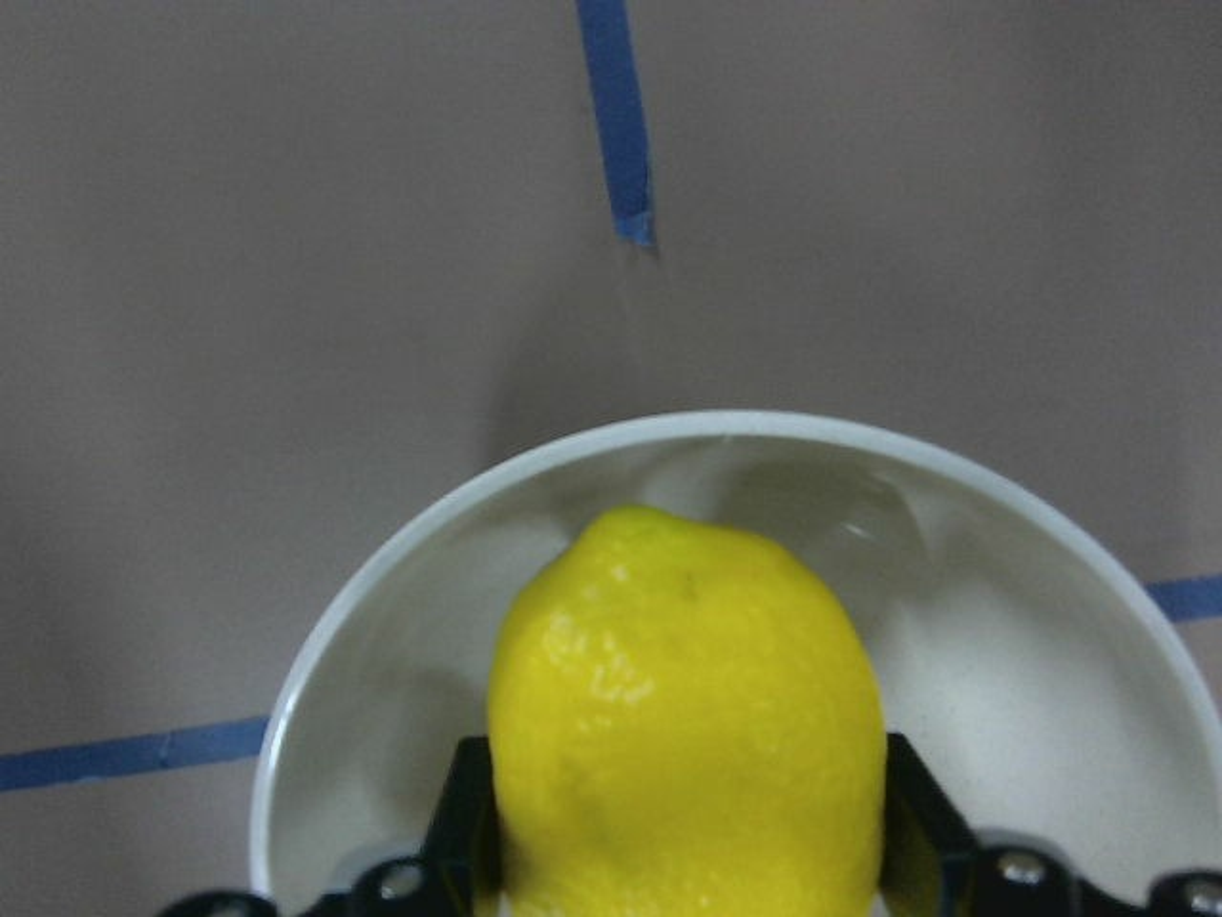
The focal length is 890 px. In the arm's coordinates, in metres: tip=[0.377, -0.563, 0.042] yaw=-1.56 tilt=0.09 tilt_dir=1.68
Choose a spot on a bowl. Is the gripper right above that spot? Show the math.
Bowl: pixel (1054, 702)
Spot straight below the gripper: (680, 778)
Gap right in the picture ~ 0.072 m
Gap up in the picture ~ 0.007 m
Picture right, in the arm's axes = (cos(yaw), sin(yaw)) = (cos(-1.56), sin(-1.56)) = (0.011, -1.000)
Picture up, in the arm's axes = (-sin(yaw), cos(yaw)) = (1.000, 0.011)
Move = gap right * picture right + gap up * picture up = 0.072 * (0.011, -1.000) + 0.007 * (1.000, 0.011) = (0.008, -0.072) m
New position = tip + move = (0.377, -0.563) + (0.008, -0.072) = (0.385, -0.635) m
Length of the move = sqrt(0.008**2 + (-0.072)**2) = 0.072 m
Lined up (within 0.02 m)? 0.072 >= 0.02, so no
